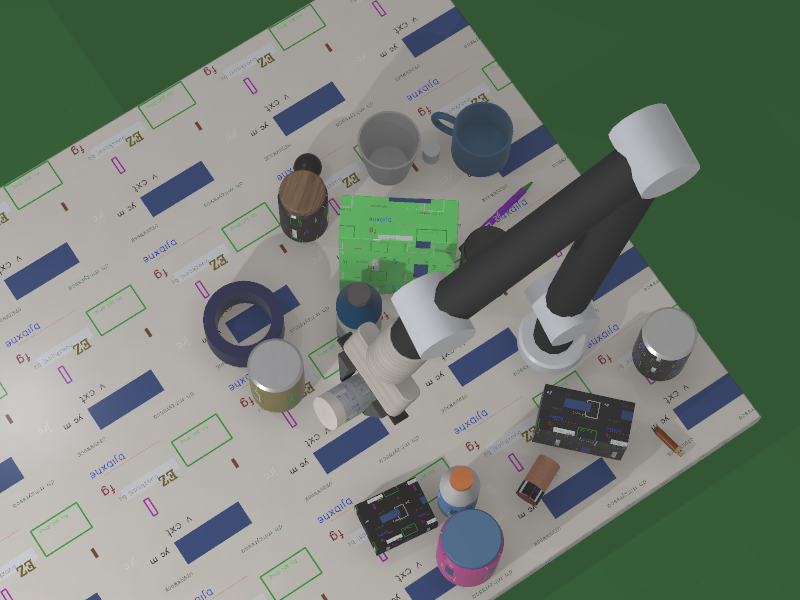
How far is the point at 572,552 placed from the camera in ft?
12.11

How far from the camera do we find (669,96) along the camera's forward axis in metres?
3.96

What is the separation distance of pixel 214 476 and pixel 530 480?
1.388ft

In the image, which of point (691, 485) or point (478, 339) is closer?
point (478, 339)

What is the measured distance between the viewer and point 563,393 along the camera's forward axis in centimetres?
280.7

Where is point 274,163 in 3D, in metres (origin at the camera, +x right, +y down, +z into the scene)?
(-0.177, -0.192, 2.980)

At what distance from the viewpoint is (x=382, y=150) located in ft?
9.79

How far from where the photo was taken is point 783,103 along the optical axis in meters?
3.96

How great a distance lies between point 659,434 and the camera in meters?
2.86

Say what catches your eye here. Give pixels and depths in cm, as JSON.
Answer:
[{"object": "plug", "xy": [668, 441], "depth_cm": 285.7}]

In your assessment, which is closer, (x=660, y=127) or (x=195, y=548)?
(x=660, y=127)

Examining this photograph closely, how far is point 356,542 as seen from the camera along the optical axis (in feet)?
9.24

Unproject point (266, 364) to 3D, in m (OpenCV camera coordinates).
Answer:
(-0.175, 0.085, 2.775)

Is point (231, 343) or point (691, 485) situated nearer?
point (231, 343)

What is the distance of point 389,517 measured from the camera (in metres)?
2.80

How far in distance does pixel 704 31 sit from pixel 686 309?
55.5cm

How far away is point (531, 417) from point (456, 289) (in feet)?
1.67

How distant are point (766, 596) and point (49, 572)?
141.5 centimetres
